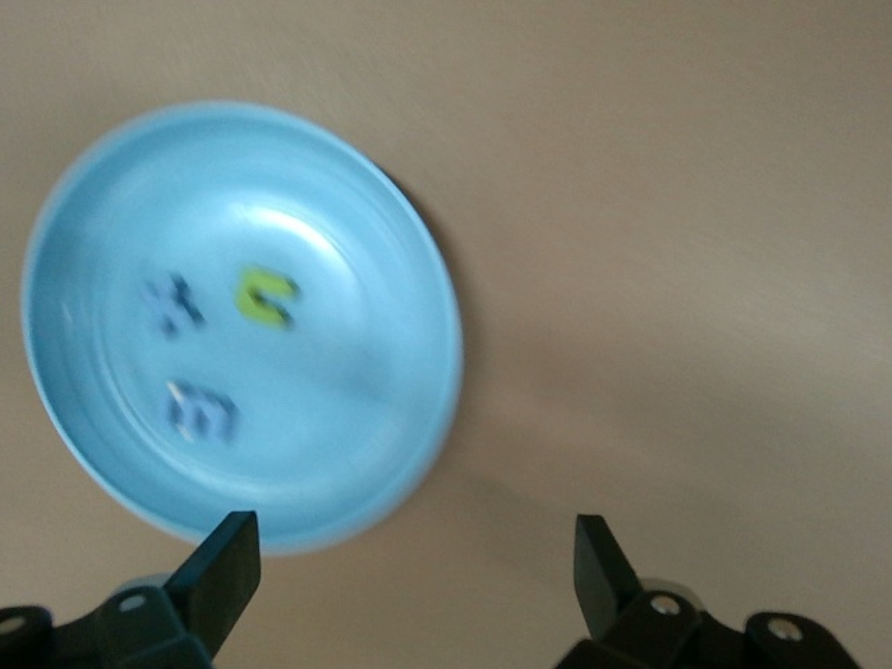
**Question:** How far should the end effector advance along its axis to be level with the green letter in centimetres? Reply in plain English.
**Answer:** Approx. 9.3 centimeters.

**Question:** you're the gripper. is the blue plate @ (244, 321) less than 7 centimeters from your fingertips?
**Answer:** no

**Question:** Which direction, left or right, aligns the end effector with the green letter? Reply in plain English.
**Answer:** I'm going with left.

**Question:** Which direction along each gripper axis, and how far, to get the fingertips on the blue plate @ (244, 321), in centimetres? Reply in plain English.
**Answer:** Move 8.8 centimeters left, 6.3 centimeters up and 9.8 centimeters forward.

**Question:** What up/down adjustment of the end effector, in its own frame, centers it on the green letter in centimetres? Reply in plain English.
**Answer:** Move 7.6 centimeters up.

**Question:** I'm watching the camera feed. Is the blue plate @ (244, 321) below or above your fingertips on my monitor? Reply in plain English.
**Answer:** The blue plate @ (244, 321) appears above the fingertips in the picture.

